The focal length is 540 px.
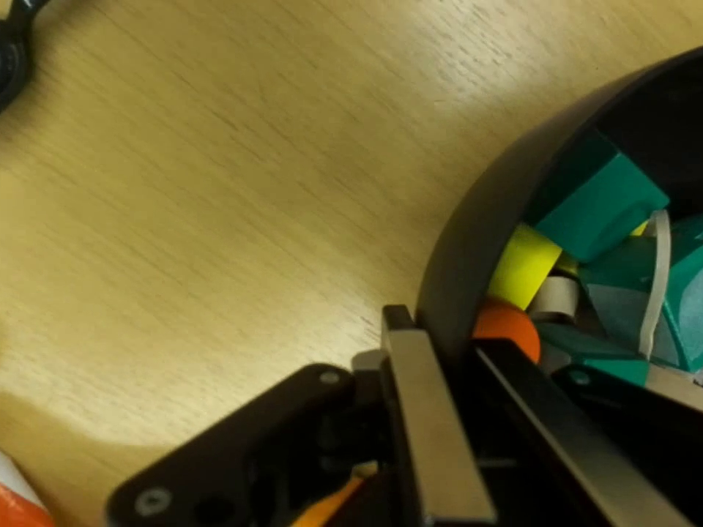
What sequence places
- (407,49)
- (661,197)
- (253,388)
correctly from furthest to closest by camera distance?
(253,388) → (407,49) → (661,197)

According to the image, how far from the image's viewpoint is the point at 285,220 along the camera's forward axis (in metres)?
0.222

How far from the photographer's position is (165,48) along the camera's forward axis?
202 mm

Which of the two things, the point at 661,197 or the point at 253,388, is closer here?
the point at 661,197

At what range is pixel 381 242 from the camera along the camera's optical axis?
0.227 metres

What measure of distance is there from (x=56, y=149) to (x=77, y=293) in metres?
0.061

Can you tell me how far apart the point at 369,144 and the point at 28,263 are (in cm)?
15.2

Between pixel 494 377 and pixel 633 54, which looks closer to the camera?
pixel 494 377

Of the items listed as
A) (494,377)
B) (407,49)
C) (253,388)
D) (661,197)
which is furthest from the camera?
(253,388)

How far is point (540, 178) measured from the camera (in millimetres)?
115

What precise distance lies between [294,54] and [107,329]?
0.463ft

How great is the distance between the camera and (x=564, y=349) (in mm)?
183

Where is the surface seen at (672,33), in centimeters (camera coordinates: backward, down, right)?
(-21.3, -8.8, 12.2)

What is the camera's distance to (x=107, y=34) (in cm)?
20.0

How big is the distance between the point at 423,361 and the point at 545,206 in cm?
9.2

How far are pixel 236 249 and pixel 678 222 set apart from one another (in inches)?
6.62

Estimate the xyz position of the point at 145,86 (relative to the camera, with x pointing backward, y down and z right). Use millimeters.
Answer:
(-205, -69, -80)

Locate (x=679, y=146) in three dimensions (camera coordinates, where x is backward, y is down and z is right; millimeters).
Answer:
(-187, -39, 109)

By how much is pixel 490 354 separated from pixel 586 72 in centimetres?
13.9

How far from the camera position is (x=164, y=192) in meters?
0.217

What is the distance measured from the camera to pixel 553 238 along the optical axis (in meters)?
0.190

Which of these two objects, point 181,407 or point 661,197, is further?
point 181,407

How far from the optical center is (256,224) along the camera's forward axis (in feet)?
0.729
